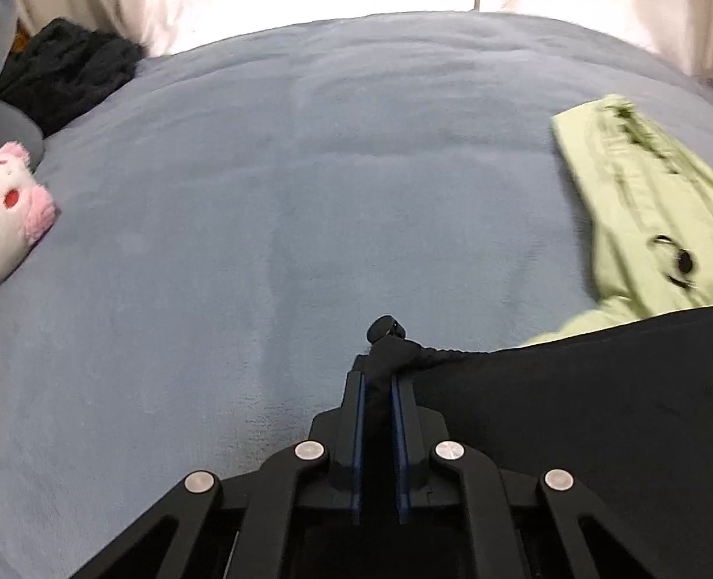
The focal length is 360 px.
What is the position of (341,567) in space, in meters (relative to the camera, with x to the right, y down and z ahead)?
(-0.007, 0.106, 0.103)

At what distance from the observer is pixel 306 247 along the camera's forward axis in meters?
0.218

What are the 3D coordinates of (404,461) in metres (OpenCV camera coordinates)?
(0.011, 0.039, 0.073)

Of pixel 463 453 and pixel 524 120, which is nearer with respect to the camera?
pixel 463 453

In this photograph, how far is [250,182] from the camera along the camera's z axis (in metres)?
0.266

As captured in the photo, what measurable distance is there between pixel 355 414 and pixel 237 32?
3.439ft

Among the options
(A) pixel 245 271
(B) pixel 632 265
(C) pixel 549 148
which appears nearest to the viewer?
(B) pixel 632 265

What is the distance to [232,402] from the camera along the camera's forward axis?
0.164 metres

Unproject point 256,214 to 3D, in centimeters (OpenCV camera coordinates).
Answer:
(-7.2, -5.3, 24.2)

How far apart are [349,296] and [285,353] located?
4.7 centimetres

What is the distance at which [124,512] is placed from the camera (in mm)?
126

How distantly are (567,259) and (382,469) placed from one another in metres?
0.169

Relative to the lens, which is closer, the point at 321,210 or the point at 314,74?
the point at 321,210

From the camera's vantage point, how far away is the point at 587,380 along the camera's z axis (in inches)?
5.10

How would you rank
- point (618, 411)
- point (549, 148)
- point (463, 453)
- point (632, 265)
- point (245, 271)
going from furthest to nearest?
1. point (549, 148)
2. point (245, 271)
3. point (632, 265)
4. point (618, 411)
5. point (463, 453)

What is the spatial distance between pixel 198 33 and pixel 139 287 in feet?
3.074

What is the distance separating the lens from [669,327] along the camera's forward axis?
0.446 ft

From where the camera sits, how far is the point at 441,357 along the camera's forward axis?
13.0 cm

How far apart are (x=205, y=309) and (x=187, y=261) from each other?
0.048m

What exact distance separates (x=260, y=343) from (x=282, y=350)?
0.014 metres

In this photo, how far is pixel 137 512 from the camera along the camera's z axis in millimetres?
126

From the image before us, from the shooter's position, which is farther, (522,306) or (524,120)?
(524,120)

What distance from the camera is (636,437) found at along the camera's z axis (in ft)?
0.364
